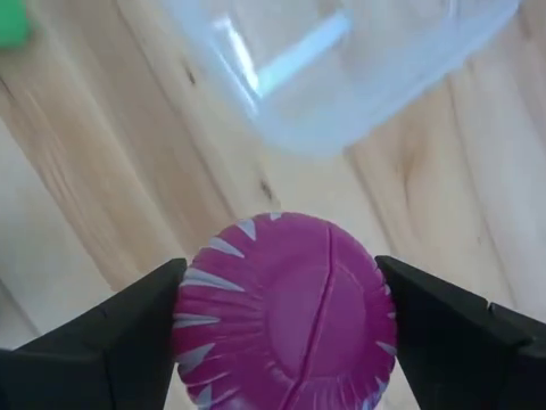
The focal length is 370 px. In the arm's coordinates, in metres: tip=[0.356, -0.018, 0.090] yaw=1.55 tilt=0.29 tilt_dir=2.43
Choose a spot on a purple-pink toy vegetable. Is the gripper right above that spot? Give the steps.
Purple-pink toy vegetable: pixel (281, 306)
Where the gripper would land: (282, 270)
Gap right in the picture ≈ -0.009 m
Gap up in the picture ≈ 0.002 m
Picture right, in the arm's axes = (cos(yaw), sin(yaw)) = (cos(1.55), sin(1.55)) = (0.021, 1.000)
Picture up, in the arm's axes = (-sin(yaw), cos(yaw)) = (-1.000, 0.021)
Move = gap right · picture right + gap up · picture up = -0.009 · (0.021, 1.000) + 0.002 · (-1.000, 0.021) = (-0.002, -0.009) m
Goal = tip + move = (0.356, -0.018) + (-0.002, -0.009) = (0.354, -0.027) m
Length of the move = √((-0.002)² + (-0.009)²) = 0.009 m
Lined up (within 0.02 m)? 0.009 < 0.02, so yes
